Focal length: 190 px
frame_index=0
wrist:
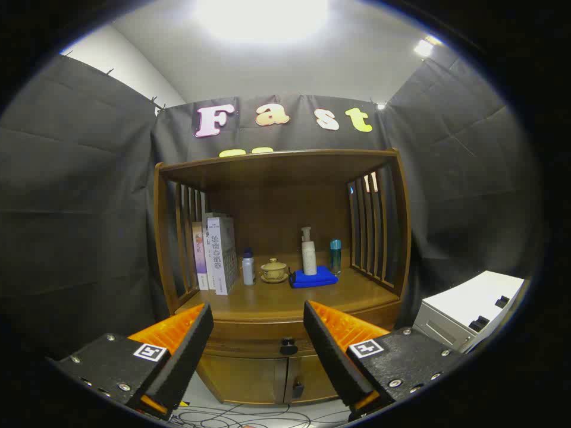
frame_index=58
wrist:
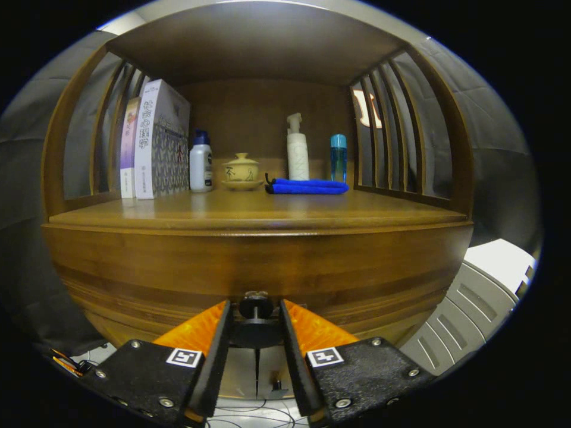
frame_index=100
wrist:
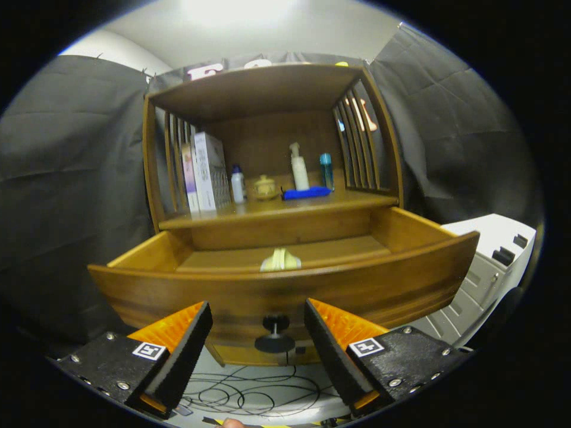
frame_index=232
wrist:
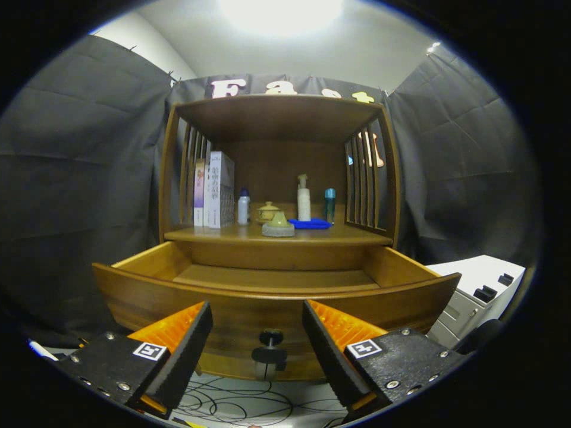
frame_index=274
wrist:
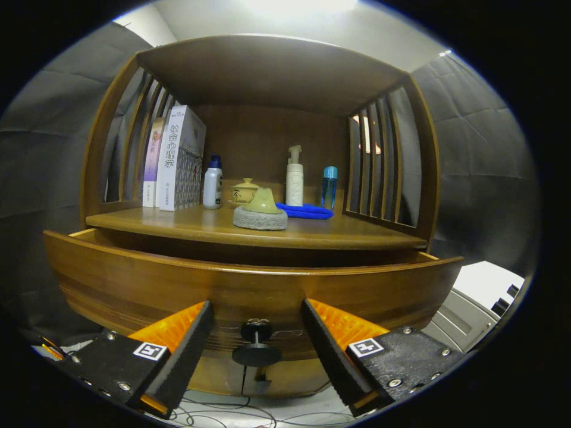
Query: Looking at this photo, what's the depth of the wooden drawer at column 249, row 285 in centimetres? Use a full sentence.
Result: The camera sees the wooden drawer at column 249, row 285 at a depth of 14 centimetres.
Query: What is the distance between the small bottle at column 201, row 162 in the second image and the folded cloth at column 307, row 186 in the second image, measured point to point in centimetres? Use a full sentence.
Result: In the real scene, the small bottle at column 201, row 162 in the second image and the folded cloth at column 307, row 186 in the second image are separated by 19 centimetres, point to point.
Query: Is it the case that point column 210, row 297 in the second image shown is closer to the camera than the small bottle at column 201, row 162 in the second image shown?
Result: yes
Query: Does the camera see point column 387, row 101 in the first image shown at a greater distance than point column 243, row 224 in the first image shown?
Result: yes
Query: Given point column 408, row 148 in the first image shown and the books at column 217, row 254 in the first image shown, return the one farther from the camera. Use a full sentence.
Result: Comparing the books at column 217, row 254 in the first image shown and point column 408, row 148 in the first image shown, the more distant object is point column 408, row 148 in the first image shown.
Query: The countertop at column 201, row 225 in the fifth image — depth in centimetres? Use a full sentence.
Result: From the lens, the countertop at column 201, row 225 in the fifth image is about 23 centimetres away.
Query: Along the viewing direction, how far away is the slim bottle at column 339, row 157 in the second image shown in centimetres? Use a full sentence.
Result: The slim bottle at column 339, row 157 in the second image shown appears at a camera distance of 40 centimetres.
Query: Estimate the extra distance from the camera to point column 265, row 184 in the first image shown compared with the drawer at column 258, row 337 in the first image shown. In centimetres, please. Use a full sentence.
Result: Subtracting the depth of the drawer at column 258, row 337 in the first image shown from that of point column 265, row 184 in the first image shown gives 31 centimetres.
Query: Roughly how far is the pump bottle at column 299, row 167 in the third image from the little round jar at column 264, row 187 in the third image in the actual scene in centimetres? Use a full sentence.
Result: In the real scene, the pump bottle at column 299, row 167 in the third image and the little round jar at column 264, row 187 in the third image are separated by 14 centimetres, point to point.
